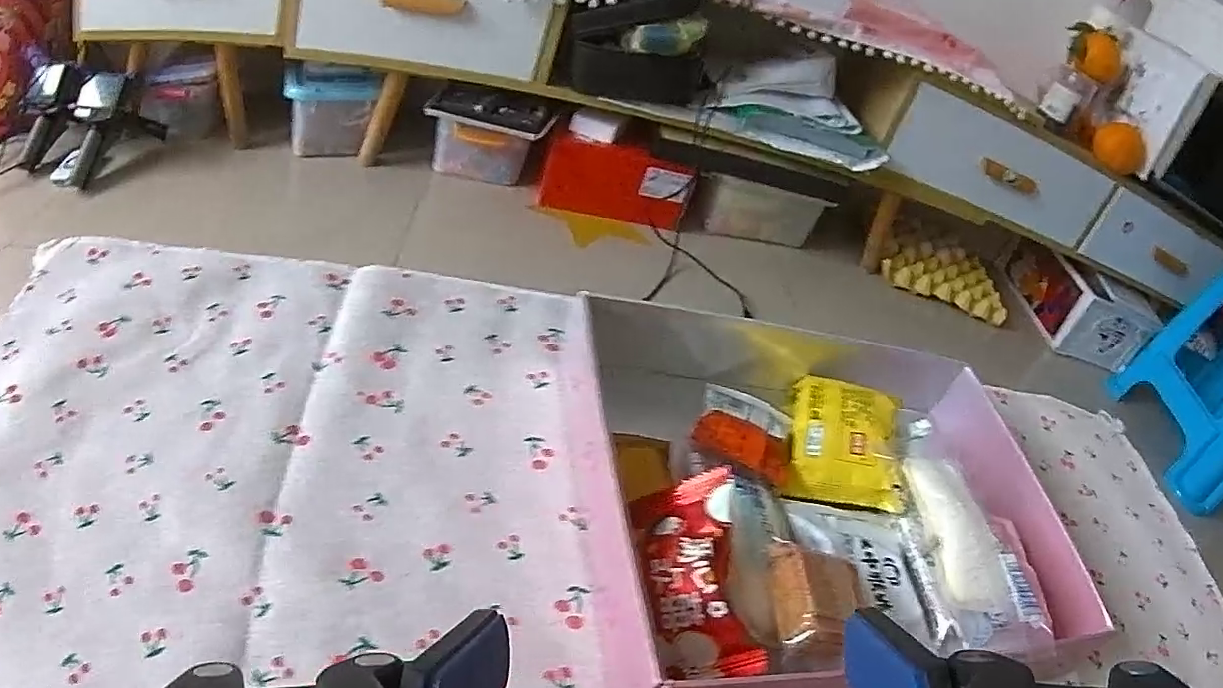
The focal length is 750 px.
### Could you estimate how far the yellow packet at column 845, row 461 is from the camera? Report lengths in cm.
35.3 cm.

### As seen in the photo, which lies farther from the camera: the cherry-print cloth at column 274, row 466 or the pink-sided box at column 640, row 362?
The pink-sided box.

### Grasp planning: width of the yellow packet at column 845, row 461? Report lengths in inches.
2.0 in.

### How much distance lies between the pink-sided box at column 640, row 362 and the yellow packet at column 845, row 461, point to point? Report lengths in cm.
11.4 cm.

